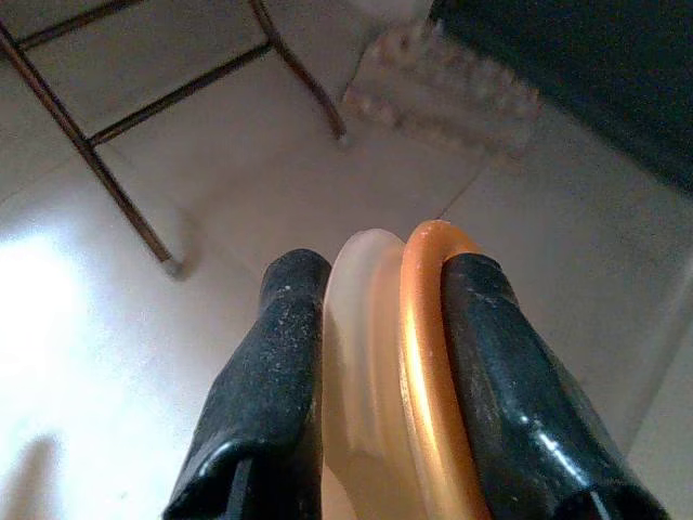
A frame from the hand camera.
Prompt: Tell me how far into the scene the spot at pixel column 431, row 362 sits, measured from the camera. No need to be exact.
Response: 69 mm

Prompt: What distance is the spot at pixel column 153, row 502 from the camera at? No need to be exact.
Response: 564 mm

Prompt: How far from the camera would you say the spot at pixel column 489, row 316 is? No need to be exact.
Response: 70 mm

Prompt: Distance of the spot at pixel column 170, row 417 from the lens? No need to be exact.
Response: 607 mm

